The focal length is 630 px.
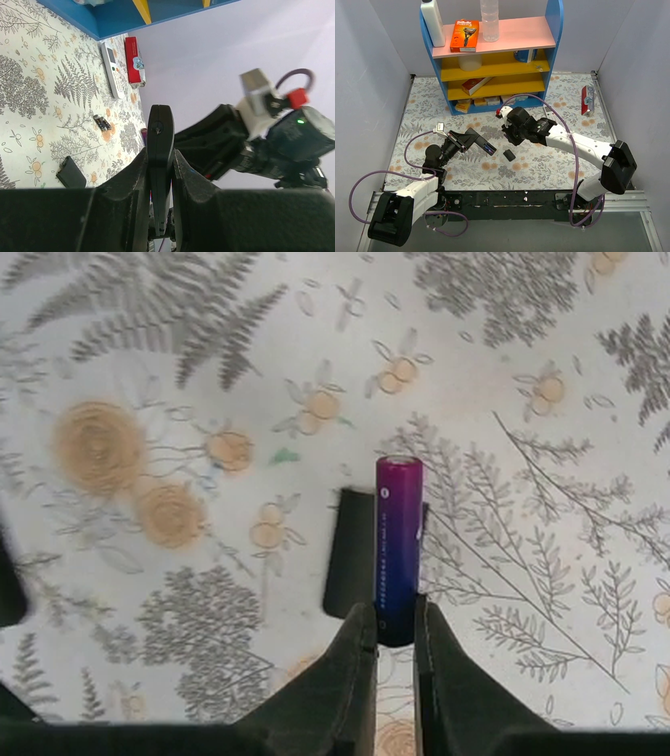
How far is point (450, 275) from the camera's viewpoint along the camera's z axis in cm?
25.3

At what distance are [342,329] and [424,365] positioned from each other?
0.119 ft

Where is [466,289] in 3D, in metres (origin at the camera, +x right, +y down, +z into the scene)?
(0.053, -0.086, 0.253)

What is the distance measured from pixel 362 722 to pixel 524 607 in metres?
0.203

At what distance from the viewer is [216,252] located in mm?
264

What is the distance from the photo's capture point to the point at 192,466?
27.8 centimetres

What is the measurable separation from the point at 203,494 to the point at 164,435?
0.029 meters

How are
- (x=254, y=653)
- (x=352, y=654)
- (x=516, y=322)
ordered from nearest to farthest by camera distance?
(x=352, y=654) < (x=516, y=322) < (x=254, y=653)

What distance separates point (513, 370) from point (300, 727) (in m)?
0.210

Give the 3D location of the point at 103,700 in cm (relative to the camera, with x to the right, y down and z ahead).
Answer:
(-10.6, 9.1, 30.0)

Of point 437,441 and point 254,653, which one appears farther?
point 254,653

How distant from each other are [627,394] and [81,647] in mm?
264

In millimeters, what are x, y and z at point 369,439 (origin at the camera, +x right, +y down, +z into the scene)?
(15, -27, 266)

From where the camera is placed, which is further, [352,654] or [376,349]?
[376,349]

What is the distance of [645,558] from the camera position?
0.257 m

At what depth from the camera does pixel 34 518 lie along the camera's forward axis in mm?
291

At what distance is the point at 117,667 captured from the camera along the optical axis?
11.67 inches

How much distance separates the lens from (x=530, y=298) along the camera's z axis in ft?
0.819

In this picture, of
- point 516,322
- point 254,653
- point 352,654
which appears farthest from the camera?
point 254,653

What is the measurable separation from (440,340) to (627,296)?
76 mm

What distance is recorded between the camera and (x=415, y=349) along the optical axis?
0.259 meters

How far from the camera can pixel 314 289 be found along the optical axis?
26.1 centimetres
